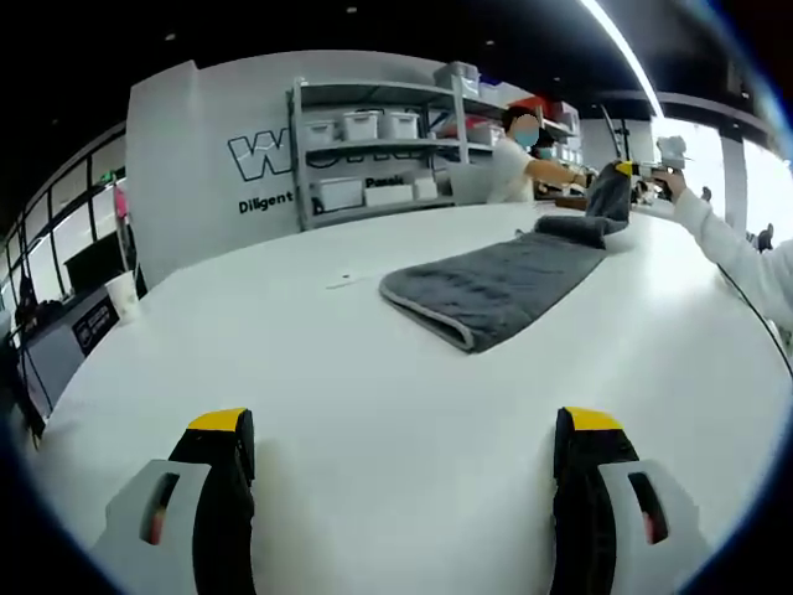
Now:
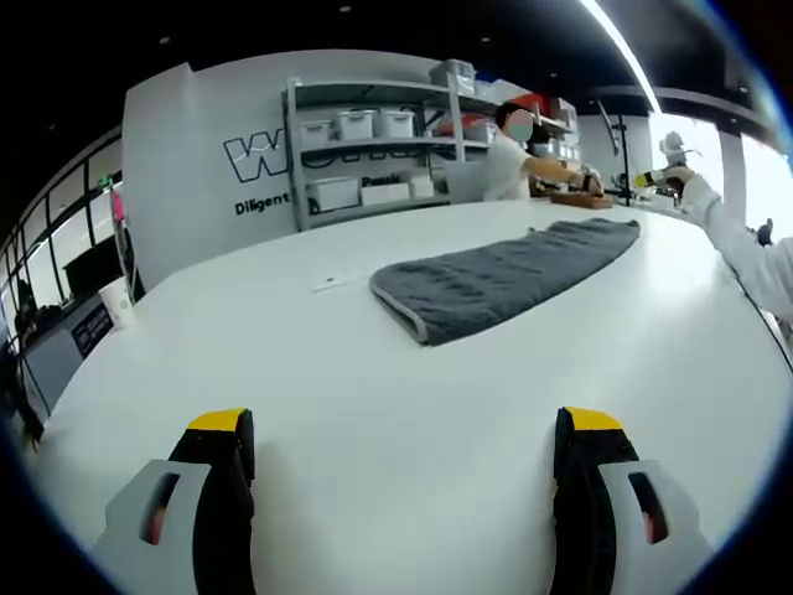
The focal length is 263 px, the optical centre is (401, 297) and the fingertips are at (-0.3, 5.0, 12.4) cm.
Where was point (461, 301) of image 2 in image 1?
[492, 304]
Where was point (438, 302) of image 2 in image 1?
[471, 307]
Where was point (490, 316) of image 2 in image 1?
[523, 318]
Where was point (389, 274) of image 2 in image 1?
[405, 278]
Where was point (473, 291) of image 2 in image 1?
[499, 294]
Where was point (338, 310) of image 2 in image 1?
[346, 310]
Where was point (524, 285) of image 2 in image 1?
[546, 286]
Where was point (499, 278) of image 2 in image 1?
[515, 280]
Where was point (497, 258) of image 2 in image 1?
[504, 260]
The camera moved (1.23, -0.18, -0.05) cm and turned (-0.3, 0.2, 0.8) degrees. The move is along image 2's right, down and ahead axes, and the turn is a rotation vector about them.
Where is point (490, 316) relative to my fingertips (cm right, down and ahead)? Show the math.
Same point in image 1: (523, 318)
Lens distortion: too large to triangulate
Depth: about 19.9 cm
Right of the camera: about 7.0 cm
Down from the camera: about 1.5 cm
Offset = (right, down, depth) - fingertips = (7.0, 1.5, 19.9) - (-0.3, 5.0, 12.4) = (7.3, -3.5, 7.5) cm
Between the fingers? no
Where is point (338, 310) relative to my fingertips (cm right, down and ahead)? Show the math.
Same point in image 1: (346, 310)
Lens distortion: small
With the camera's turn undone = (346, 310) rotated by (0.3, -0.2, -0.8) degrees = (345, 309)
Disparity in x = 345 - 338 = 7 px, too small to triangulate
Depth: about 25.7 cm
Right of the camera = (x - centre x) * depth / focal length = (338 - 401) * 25.7 / 263 = -6.2 cm
Down from the camera = (y - centre y) * depth / focal length = (310 - 297) * 25.7 / 263 = 1.3 cm
Offset = (right, down, depth) - fingertips = (-6.2, 1.3, 25.7) - (-0.3, 5.0, 12.4) = (-5.9, -3.7, 13.3) cm
Between the fingers? no
